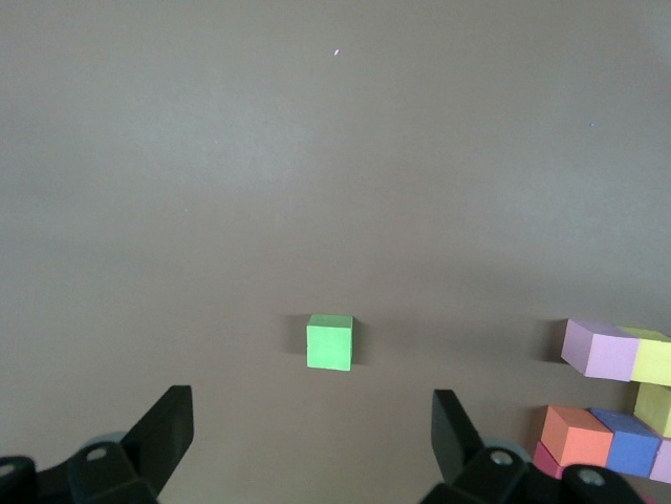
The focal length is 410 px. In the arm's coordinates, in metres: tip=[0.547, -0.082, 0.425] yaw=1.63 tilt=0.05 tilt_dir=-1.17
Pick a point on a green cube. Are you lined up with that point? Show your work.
Green cube: at (329, 331)
Where the gripper would land: (346, 268)
Error right in the picture ≈ -0.022 m
Error up in the picture ≈ -0.077 m
Picture right, in the arm's axes = (cos(yaw), sin(yaw)) = (cos(1.63), sin(1.63)) = (-0.059, 0.998)
Picture up, in the arm's axes = (-sin(yaw), cos(yaw)) = (-0.998, -0.059)
Move = error right × picture right + error up × picture up = -0.022 × (-0.059, 0.998) + (-0.077) × (-0.998, -0.059) = (0.078, -0.017) m
New position = tip + move = (0.547, -0.082) + (0.078, -0.017) = (0.625, -0.099) m
Distance to move = √(0.078² + (-0.017)²) = 0.080 m
Lined up (within 0.02 m)? 0.080 ≥ 0.02, so no
